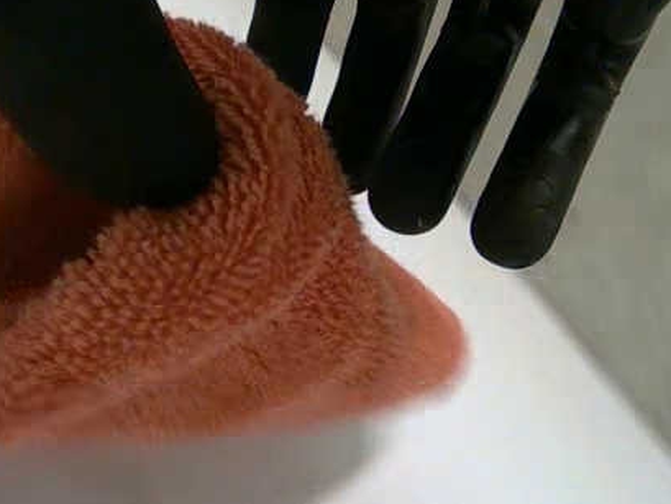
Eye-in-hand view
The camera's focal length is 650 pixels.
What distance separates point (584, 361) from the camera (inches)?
24.2 inches
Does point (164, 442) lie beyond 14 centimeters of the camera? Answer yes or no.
yes
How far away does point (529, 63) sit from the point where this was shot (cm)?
62.8 centimeters
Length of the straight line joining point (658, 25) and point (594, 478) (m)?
0.386 meters
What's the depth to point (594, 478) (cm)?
45.9 centimeters
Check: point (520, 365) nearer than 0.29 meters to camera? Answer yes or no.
no
